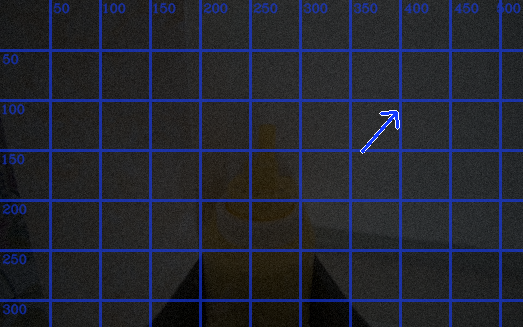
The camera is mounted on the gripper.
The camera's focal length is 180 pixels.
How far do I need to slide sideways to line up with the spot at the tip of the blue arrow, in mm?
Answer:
right 87 mm
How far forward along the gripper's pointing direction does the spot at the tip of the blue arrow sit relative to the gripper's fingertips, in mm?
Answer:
53 mm
